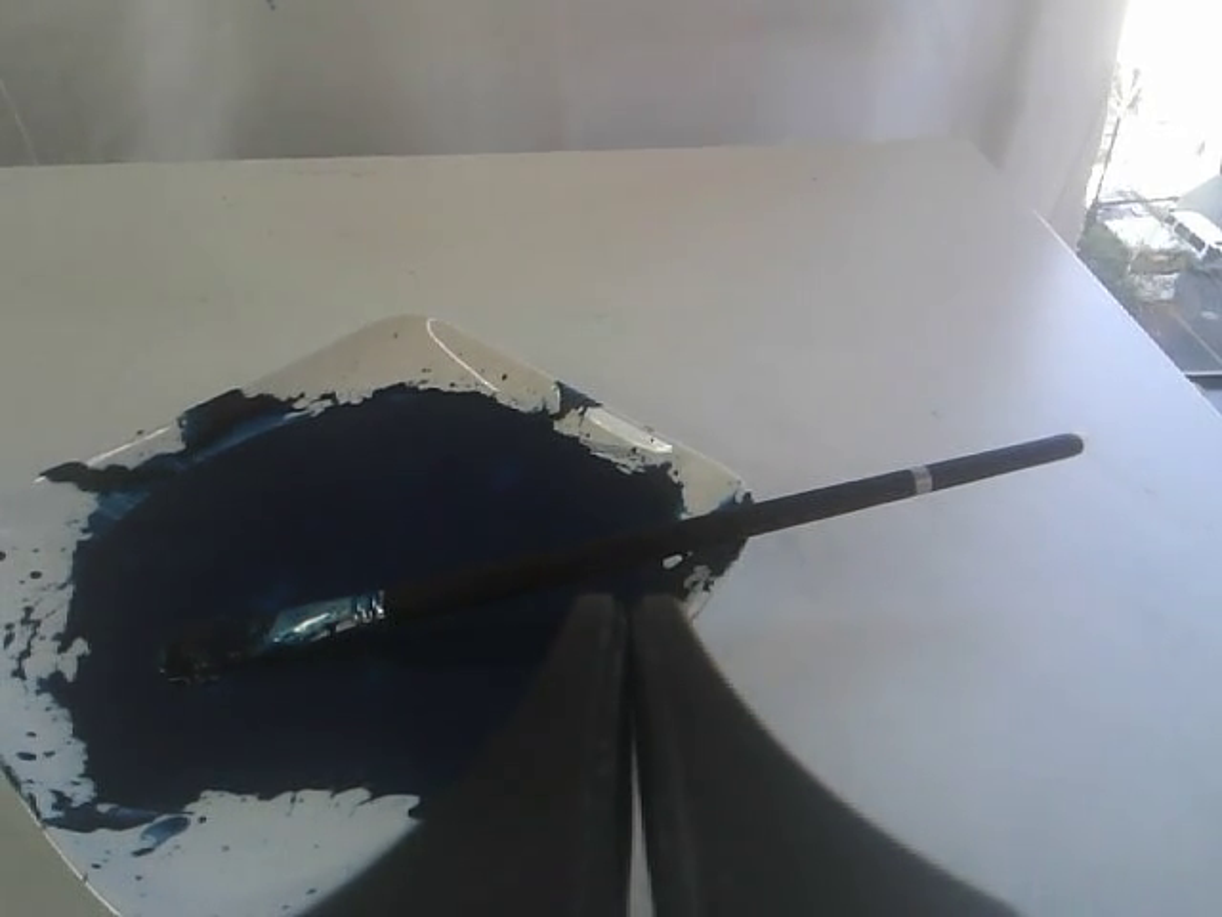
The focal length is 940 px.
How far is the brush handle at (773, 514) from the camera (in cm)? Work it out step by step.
Real size ≈ 23.9 cm
Opposite edges: (386, 607), (1081, 441)
Apparent size = √((1081 − 386)² + (607 − 441)²) = 715 px
Distance from the camera = focal length × real size ÷ apparent size = 940 × 23.9 ÷ 715 = 31.4 cm
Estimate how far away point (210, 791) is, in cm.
27.8
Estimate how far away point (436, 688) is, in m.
0.304
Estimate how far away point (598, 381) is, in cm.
45.2
